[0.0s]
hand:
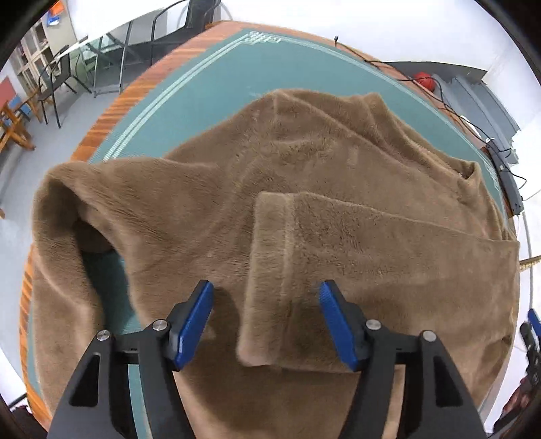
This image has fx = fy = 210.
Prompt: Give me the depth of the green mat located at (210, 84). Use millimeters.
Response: 197 millimetres

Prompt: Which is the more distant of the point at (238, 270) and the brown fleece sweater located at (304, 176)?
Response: the brown fleece sweater located at (304, 176)

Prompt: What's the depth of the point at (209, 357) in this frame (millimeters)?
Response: 110 millimetres

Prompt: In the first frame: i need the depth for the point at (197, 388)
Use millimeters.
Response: 99 millimetres

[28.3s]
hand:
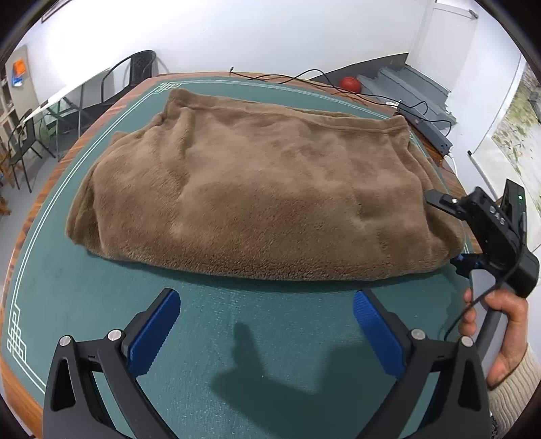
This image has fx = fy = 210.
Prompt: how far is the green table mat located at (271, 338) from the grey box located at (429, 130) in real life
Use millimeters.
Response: 650 millimetres

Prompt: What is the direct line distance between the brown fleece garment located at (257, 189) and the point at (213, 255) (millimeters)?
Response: 59 millimetres

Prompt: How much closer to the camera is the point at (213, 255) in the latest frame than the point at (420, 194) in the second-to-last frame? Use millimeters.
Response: 31 millimetres

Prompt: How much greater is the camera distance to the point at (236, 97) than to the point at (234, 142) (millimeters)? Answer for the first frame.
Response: 29 millimetres

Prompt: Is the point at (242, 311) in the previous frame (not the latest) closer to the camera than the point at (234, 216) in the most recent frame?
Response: yes

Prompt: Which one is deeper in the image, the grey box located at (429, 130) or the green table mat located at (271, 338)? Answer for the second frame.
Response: the grey box

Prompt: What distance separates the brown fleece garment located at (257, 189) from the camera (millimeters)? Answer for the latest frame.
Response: 156 millimetres

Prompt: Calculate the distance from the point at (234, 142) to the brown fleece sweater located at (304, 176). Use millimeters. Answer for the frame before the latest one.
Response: 64 millimetres

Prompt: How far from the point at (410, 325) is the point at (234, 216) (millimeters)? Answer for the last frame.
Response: 211 millimetres

